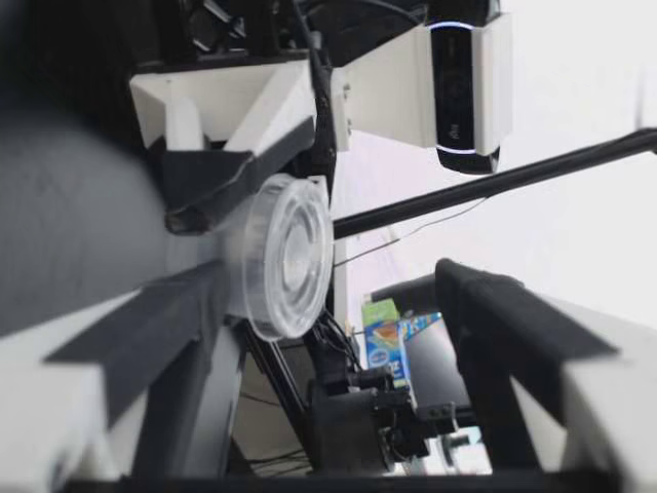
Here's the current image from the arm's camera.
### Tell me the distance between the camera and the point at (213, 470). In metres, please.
0.499m

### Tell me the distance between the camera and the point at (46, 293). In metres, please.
0.360m

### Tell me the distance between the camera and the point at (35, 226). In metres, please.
0.366m

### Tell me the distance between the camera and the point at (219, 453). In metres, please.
0.519m

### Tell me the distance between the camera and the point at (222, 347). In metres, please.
0.578m

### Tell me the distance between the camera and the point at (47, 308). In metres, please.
0.357m

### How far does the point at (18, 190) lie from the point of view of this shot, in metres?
0.359m

